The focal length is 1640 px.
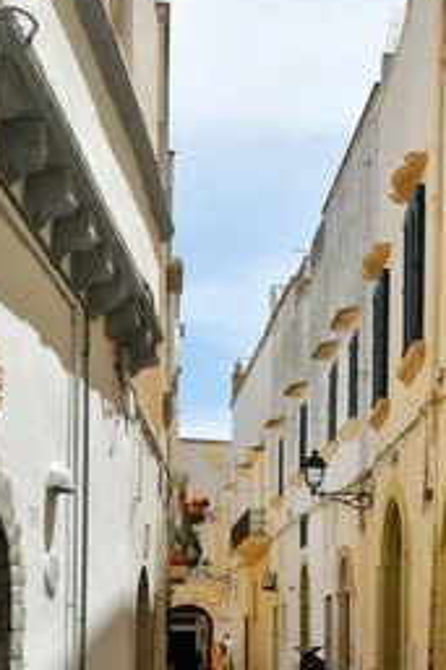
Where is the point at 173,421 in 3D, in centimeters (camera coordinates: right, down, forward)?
(-72, 125, 2381)

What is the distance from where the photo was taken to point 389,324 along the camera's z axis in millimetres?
20664

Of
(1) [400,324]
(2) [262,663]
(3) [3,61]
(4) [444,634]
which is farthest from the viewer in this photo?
(2) [262,663]

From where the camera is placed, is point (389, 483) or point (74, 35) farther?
point (389, 483)

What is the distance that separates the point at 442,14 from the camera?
54.5 ft

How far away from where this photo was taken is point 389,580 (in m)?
20.9

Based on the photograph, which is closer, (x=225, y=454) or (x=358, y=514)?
(x=358, y=514)

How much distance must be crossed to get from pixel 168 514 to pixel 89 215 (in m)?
11.7

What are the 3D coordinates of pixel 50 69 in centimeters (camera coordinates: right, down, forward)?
(-86, -133, 826)

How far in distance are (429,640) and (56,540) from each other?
7.98 metres

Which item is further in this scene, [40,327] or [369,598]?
[369,598]

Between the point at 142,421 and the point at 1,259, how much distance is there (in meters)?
6.94

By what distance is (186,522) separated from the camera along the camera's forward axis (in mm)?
33497

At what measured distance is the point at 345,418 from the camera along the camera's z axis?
25.4 meters

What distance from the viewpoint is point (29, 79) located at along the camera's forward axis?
7165mm

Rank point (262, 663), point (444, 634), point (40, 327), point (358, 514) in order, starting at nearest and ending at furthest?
point (40, 327) → point (444, 634) → point (358, 514) → point (262, 663)

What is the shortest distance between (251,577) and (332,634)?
1803 centimetres

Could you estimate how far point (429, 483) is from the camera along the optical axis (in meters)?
16.6

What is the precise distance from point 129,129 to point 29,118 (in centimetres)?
421

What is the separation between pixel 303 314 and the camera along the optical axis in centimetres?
3298

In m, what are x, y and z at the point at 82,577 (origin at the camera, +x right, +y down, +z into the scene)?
(-0.84, 1.45, 9.82)

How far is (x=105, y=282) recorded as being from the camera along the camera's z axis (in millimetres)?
10365

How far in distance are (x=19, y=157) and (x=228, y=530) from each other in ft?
157
